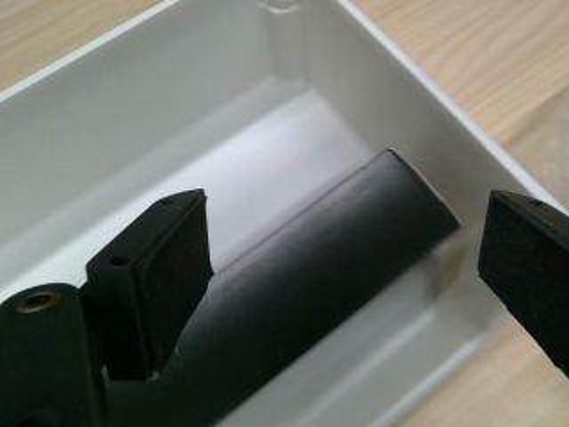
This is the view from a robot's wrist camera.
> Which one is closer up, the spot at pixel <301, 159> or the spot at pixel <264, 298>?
the spot at pixel <264, 298>
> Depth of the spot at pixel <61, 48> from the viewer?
about 29.4cm
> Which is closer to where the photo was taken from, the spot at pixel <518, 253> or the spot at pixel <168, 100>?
the spot at pixel <518, 253>
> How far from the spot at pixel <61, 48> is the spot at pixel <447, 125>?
about 28.0cm
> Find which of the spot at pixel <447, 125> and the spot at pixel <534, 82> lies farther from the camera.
the spot at pixel <534, 82>
